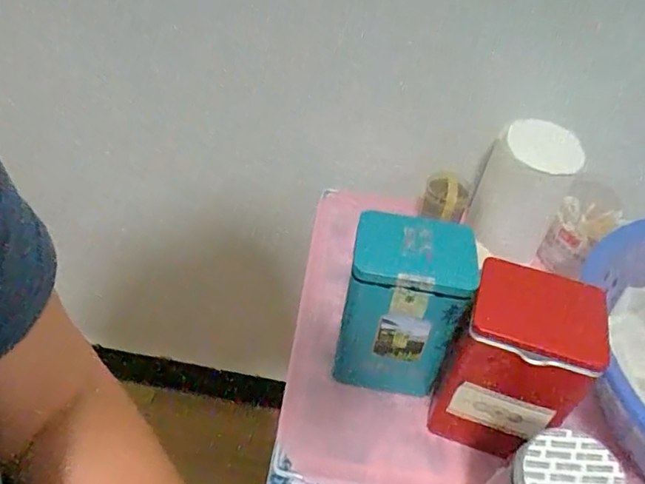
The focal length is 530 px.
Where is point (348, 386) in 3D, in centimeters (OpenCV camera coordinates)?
(2.2, 12.3, 45.1)

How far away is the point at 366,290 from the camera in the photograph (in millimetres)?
366

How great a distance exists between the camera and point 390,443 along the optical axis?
1.362 feet

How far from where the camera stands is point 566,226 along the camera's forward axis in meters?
0.562

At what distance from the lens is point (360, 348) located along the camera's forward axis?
1.358ft

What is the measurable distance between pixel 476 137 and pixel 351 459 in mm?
364

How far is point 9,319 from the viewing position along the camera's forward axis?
0.875ft

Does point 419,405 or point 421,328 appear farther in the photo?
point 419,405

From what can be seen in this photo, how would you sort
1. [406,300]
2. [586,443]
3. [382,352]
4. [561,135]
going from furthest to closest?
[561,135], [382,352], [406,300], [586,443]

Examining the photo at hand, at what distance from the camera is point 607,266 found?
0.511m

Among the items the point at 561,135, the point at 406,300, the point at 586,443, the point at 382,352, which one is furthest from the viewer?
the point at 561,135

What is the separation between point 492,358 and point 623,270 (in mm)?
215

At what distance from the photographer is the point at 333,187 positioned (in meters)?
0.637

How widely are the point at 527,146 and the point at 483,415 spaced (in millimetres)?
290

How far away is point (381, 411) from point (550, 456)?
0.166 metres

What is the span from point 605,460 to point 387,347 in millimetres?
160

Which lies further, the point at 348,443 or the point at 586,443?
the point at 348,443

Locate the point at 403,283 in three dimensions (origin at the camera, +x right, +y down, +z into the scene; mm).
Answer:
(54, 28, 355)

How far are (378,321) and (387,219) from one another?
0.075 meters

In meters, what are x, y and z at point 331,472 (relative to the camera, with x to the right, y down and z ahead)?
(0.006, 0.172, 0.394)

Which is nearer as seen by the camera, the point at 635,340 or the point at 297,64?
the point at 635,340

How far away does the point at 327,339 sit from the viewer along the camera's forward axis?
486 mm

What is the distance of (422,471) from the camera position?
401 millimetres
